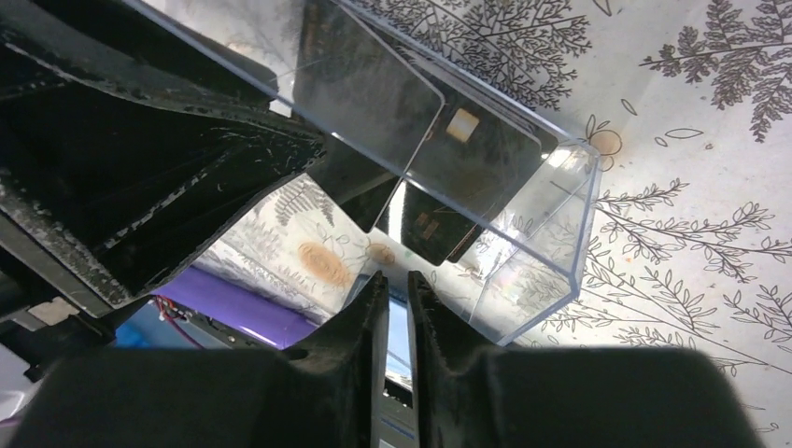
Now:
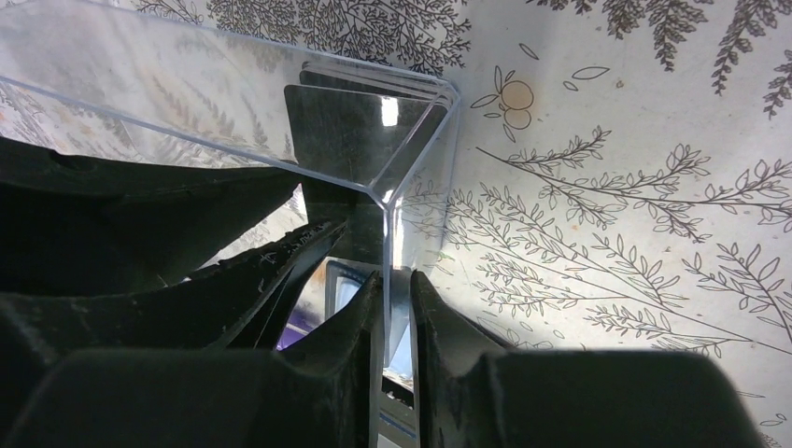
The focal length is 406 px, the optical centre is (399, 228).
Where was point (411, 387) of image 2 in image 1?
[410, 387]
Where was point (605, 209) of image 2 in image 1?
[663, 247]
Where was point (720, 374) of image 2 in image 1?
on the gripper
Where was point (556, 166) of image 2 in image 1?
[625, 207]
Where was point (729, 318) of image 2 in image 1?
[752, 345]
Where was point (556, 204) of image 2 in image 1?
[615, 239]
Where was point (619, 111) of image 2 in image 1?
[701, 168]
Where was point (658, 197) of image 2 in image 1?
[717, 242]
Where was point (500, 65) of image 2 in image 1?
[596, 115]
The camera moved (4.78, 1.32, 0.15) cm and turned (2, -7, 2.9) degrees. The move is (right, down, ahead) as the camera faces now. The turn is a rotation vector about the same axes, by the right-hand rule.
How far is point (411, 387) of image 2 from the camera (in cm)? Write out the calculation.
Match in image 1: (410, 387)
Lens distortion: small
Corrected for the turn = (410, 387) rotated by (-2, 7, -2.9) degrees = (469, 404)
Parallax in x = 469 - 411 = 58 px
Pixels from centre = 469 - 399 = 70 px
Depth = (focal length · move right - pixels from centre · move ahead) / parallax = (406 · 4.78 - 70 · 0.15) / 58 = (1940.68 - 10.5) / 58 = 1930.18 / 58 = 33.3 cm
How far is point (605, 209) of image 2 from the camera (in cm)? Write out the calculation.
Match in image 1: (663, 247)
Lens distortion: small
Corrected for the turn = (663, 247) rotated by (-2, 7, -2.9) degrees = (742, 248)
Parallax in x = 742 - 605 = 137 px
Pixels from centre = 742 - 399 = 343 px
Depth = (focal length · move right - pixels from centre · move ahead) / parallax = (406 · 4.78 - 343 · 0.15) / 137 = (1940.68 - 51.45) / 137 = 1889.23 / 137 = 13.8 cm
